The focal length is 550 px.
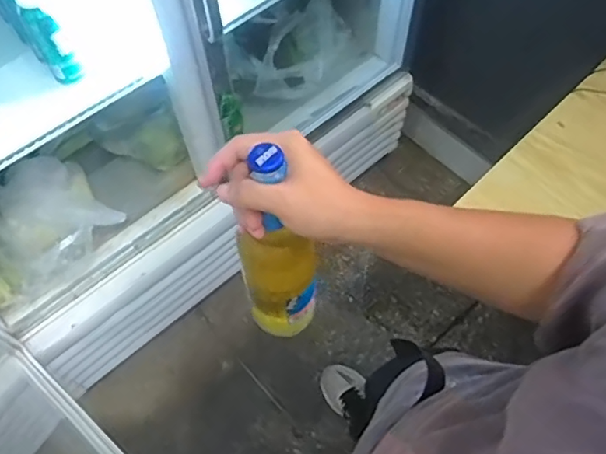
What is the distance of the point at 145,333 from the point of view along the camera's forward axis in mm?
1326

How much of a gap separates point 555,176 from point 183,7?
0.67 meters

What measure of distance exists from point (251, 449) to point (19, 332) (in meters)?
0.64

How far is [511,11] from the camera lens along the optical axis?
1412 mm

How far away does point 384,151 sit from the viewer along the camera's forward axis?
166.0cm

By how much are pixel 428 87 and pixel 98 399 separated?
125.5cm

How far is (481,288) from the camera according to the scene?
0.45 metres

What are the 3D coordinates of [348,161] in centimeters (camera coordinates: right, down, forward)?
(12.9, -18.5, 155.5)

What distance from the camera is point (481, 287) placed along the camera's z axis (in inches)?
17.79

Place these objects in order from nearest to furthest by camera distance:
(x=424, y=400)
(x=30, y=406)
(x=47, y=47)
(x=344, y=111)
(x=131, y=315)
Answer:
(x=424, y=400) < (x=47, y=47) < (x=30, y=406) < (x=131, y=315) < (x=344, y=111)

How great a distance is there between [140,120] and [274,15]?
16.16 inches

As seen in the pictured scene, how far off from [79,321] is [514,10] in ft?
4.22

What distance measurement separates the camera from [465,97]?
1.66 m

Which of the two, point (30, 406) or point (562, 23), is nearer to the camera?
point (30, 406)

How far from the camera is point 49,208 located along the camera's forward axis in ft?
3.61

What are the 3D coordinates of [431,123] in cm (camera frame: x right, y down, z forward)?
(39.4, -31.7, 170.5)

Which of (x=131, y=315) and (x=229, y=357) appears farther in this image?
(x=229, y=357)

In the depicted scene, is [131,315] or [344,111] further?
[344,111]

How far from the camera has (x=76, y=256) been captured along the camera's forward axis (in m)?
1.13

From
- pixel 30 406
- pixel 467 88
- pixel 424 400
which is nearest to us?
pixel 424 400

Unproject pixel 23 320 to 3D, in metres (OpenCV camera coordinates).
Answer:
(-0.573, 0.192, 1.117)

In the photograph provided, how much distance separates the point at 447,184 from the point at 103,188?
1050 millimetres

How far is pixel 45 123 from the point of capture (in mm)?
950
